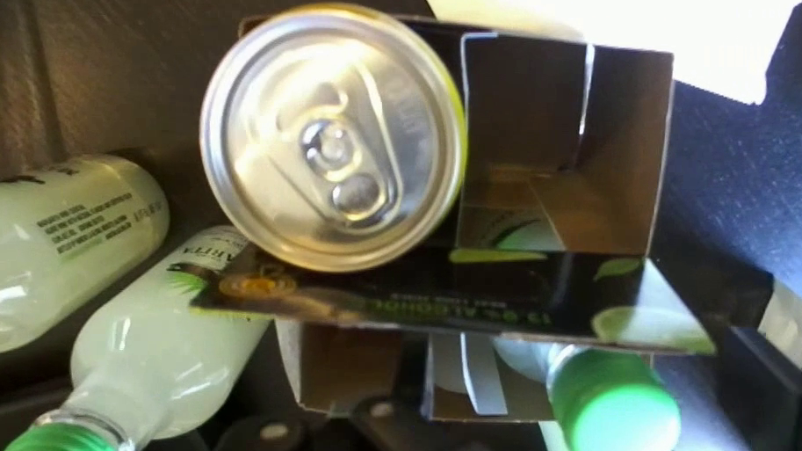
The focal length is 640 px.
Q1. Tell me the width of the can in the real world. Roughly is fine.
A1. 6 cm

Q2. How far off is the can from whoever took this picture? Roughly is fine.
A2. 14 cm

Q3. Find the distance between the green-capped bottle and the camera. Roughly is fine.
A3. 14 cm

